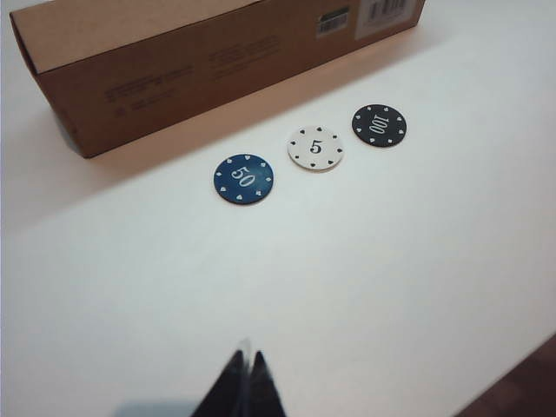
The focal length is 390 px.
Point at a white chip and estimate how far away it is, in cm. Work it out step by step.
Location: (314, 148)
Edges: (287, 148), (343, 148)
Span in the image = 343 - 287 = 56 px
Real span ≈ 3.8 cm
Distance = focal length · real span / span in the image = 390 · 3.8 / 56 = 26.5 cm
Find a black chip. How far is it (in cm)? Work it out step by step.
Location: (378, 124)
Edges: (352, 125), (406, 125)
Span in the image = 406 - 352 = 54 px
Real span ≈ 3.9 cm
Distance = focal length · real span / span in the image = 390 · 3.9 / 54 = 28.2 cm
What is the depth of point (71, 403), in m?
0.186
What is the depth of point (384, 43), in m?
0.331
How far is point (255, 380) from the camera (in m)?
0.085
